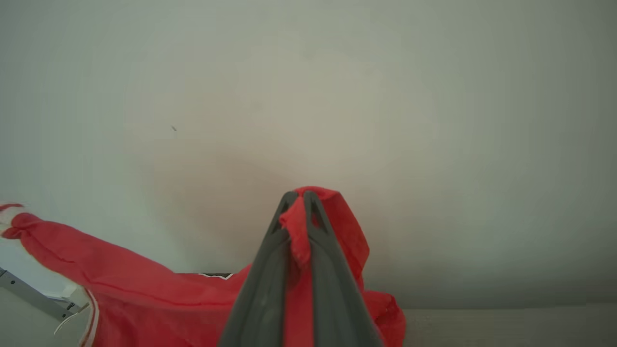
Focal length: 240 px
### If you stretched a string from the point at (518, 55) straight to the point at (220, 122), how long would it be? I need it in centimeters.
27.2 cm

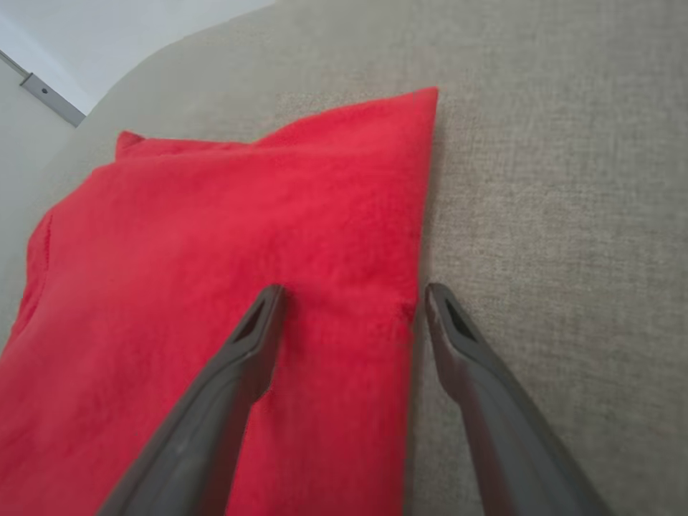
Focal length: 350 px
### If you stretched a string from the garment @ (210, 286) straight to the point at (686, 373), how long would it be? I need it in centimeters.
14.6 cm

